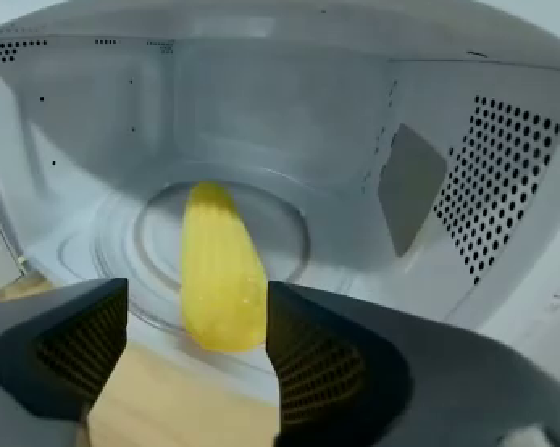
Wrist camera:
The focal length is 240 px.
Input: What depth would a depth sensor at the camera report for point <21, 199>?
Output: 5.0 inches
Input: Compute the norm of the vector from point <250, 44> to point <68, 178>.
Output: 10.6 inches
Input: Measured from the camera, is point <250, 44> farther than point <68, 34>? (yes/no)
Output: yes
